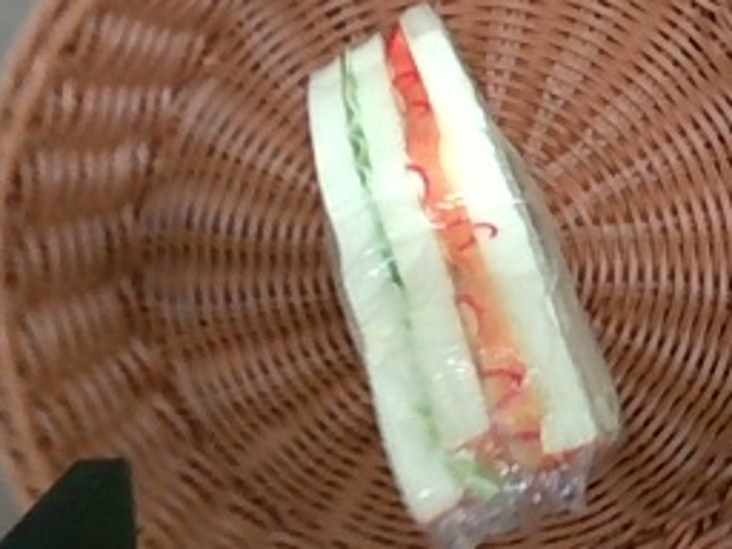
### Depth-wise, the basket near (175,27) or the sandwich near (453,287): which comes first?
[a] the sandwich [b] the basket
a

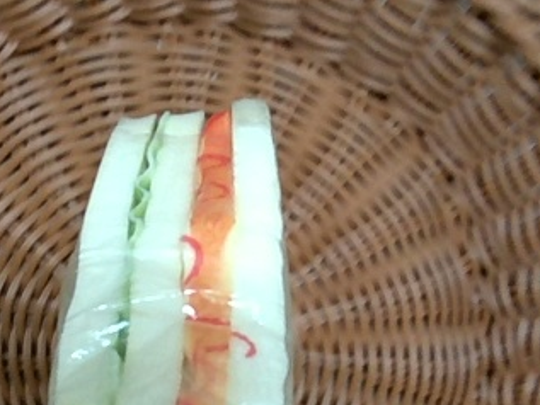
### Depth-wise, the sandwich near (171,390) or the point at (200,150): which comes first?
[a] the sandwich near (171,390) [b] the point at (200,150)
a

